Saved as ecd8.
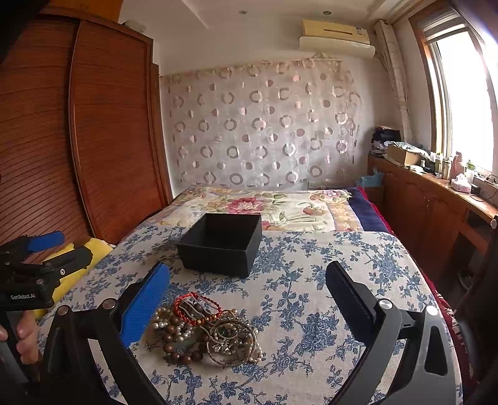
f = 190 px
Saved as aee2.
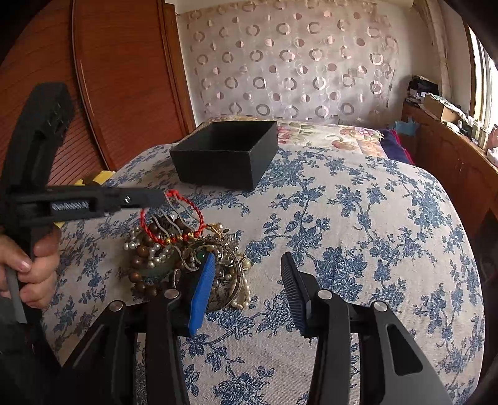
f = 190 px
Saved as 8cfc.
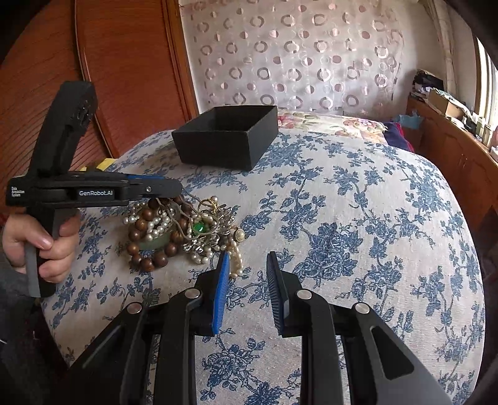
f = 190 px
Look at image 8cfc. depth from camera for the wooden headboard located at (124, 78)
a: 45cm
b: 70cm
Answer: b
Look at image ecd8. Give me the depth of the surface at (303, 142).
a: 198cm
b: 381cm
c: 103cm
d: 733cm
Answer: a
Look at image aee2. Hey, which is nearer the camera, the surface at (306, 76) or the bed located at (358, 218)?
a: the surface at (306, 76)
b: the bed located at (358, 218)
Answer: b
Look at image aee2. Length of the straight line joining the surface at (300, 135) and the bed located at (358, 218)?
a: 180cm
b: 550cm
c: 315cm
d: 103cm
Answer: d
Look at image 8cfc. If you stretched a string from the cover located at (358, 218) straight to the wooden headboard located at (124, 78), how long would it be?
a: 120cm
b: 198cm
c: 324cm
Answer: a
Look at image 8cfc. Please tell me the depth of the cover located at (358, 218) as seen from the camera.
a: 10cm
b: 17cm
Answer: b
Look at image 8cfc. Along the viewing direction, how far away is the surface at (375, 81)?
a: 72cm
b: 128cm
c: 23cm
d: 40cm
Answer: b
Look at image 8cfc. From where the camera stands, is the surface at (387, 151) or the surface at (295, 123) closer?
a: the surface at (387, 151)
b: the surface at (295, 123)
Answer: a
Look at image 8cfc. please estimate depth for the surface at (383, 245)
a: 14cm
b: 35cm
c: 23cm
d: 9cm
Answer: a
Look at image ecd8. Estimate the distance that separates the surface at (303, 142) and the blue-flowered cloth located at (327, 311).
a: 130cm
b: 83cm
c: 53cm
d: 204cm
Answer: d
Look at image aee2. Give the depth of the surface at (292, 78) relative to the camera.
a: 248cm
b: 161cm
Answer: b
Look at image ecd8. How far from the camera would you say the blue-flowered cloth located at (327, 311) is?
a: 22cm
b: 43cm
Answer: a
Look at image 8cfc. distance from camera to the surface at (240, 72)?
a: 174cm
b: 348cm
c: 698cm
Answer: a
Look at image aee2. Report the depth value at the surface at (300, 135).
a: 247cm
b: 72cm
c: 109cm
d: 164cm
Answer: c
